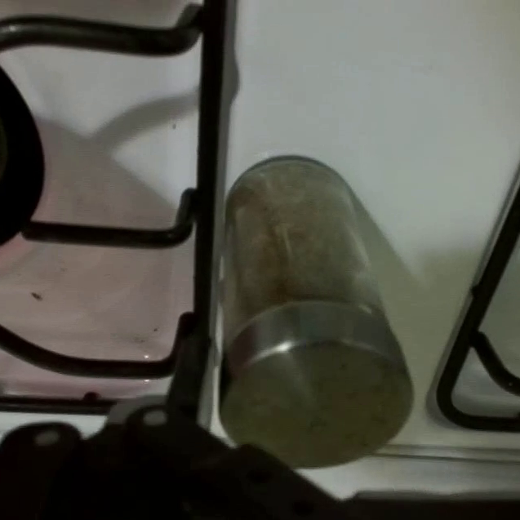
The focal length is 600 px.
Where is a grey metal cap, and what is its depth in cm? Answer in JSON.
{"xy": [317, 390], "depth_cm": 13.4}
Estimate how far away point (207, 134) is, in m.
0.189
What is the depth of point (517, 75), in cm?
18.5
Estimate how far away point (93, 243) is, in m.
0.182
